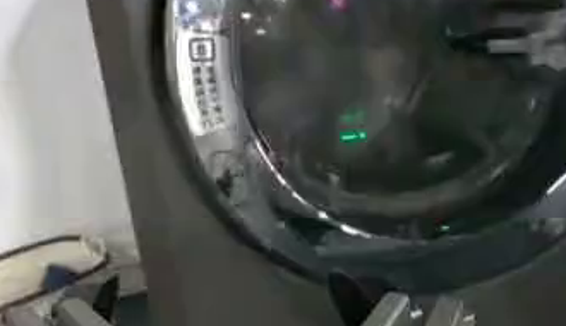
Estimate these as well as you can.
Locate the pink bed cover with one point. I can't find the pink bed cover in this picture.
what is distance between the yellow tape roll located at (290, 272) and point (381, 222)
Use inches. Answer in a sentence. This photo doesn't show any yellow tape roll.
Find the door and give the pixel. (391, 91)
